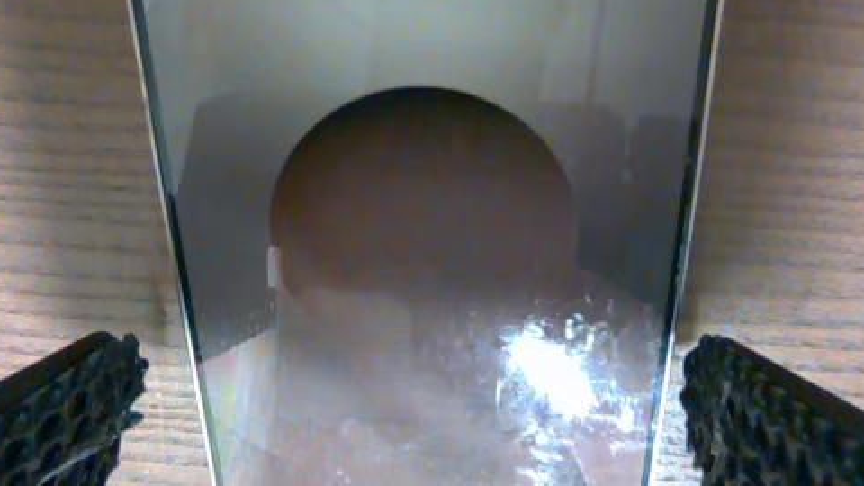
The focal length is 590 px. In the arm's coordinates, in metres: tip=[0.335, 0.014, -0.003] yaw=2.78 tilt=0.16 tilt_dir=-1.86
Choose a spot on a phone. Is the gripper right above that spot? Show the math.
Phone: pixel (427, 18)
Going straight down, the gripper lands at: (407, 357)
Gap right in the image ≈ 0.002 m
Gap up in the image ≈ 0.055 m
Image right, in the arm's axes = (cos(yaw), sin(yaw)) = (cos(2.78), sin(2.78)) = (-0.935, 0.354)
Image up, in the arm's axes = (-sin(yaw), cos(yaw)) = (-0.354, -0.935)
Move = gap right × image right + gap up × image up = 0.002 × (-0.935, 0.354) + 0.055 × (-0.354, -0.935) = (-0.021, -0.051) m
Goal = tip + move = (0.335, 0.014) + (-0.021, -0.051) = (0.314, -0.037) m
Length of the move = √((-0.021)² + (-0.051)²) = 0.055 m
Lined up (within 0.02 m)? 0.055 ≥ 0.02, so no
